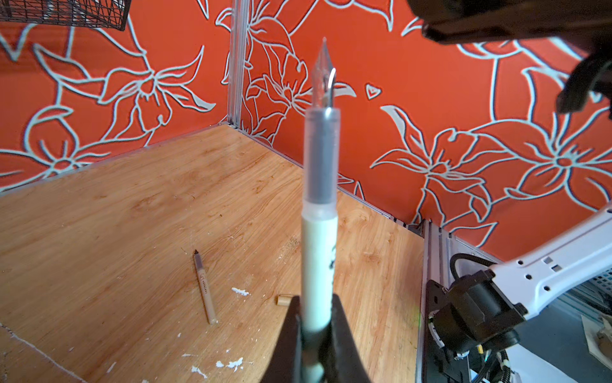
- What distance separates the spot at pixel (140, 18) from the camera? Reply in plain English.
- Its depth is about 17.5 inches.
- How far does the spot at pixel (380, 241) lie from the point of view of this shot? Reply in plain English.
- Roughly 20.6 inches from the viewpoint.
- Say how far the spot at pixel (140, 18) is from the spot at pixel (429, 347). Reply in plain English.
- Straight line: 31.7 inches.
